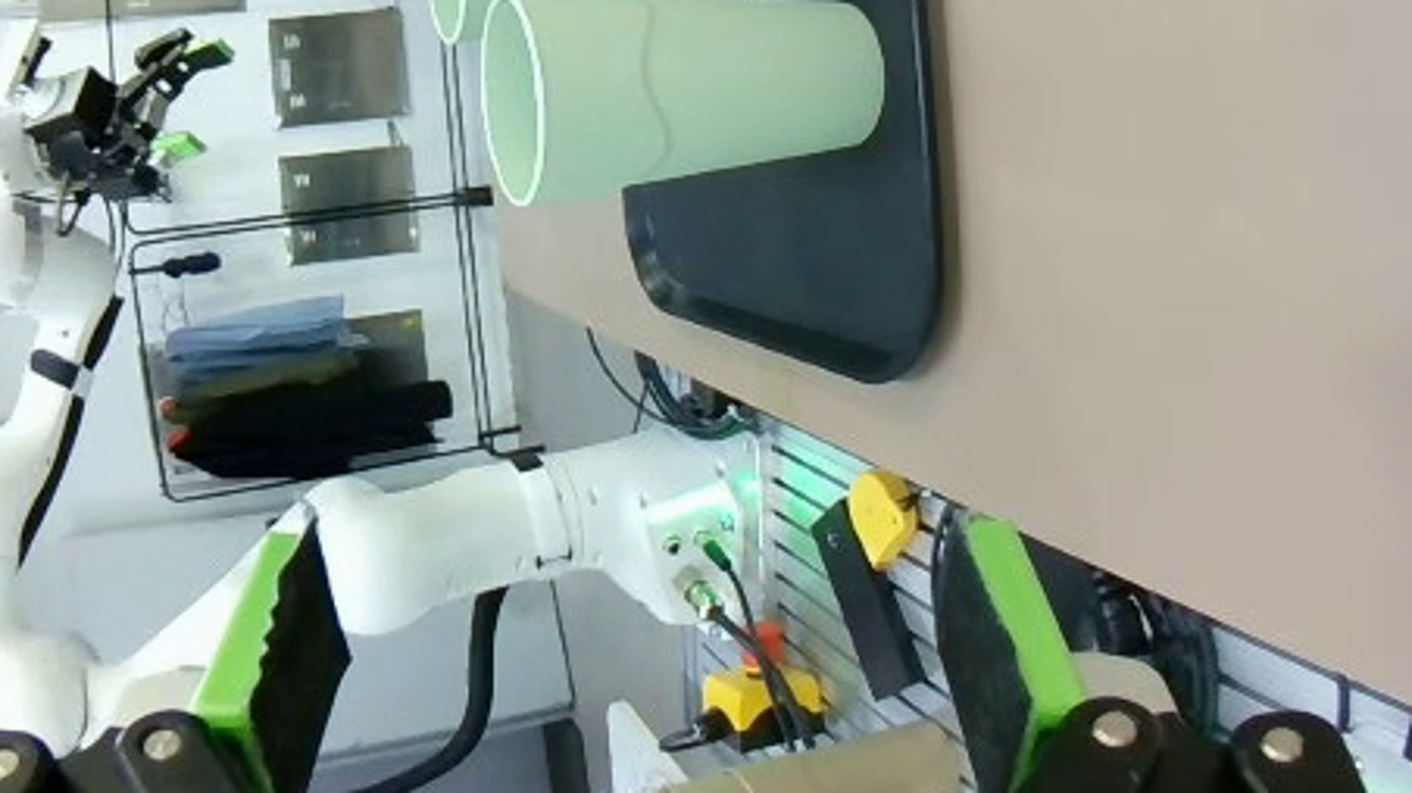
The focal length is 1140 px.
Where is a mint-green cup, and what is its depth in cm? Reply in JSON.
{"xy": [613, 88], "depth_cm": 42.5}
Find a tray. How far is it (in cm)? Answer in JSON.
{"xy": [807, 260], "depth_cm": 55.8}
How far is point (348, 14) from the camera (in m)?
4.15
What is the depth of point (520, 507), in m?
0.95
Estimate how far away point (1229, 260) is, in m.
0.31
